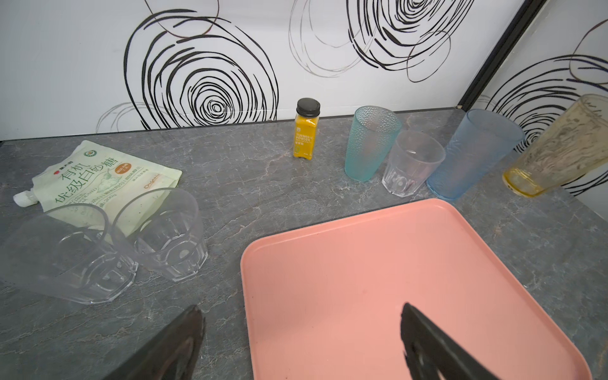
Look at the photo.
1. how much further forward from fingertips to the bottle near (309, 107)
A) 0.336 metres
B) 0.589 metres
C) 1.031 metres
A
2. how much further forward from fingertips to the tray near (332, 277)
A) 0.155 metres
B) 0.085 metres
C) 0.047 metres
A
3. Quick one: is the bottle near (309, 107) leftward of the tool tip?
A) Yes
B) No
B
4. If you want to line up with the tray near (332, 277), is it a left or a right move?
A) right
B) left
A
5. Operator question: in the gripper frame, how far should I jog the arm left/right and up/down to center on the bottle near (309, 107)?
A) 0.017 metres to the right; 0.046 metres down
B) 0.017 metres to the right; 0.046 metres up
B
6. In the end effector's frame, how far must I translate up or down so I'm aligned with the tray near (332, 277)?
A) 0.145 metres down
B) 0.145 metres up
A
